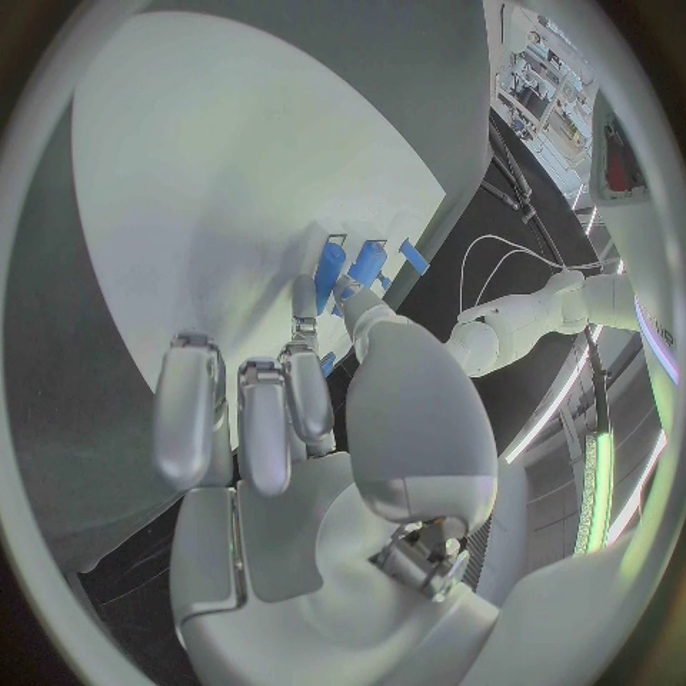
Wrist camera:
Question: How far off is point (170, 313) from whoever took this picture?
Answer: I'd say 0.069 m.

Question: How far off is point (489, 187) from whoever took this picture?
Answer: I'd say 0.461 m.

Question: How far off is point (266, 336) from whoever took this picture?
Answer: I'd say 0.151 m.

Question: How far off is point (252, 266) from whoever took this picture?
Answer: I'd say 0.093 m.

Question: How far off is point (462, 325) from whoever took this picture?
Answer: I'd say 0.334 m.

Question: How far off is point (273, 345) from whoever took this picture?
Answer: I'd say 0.169 m.

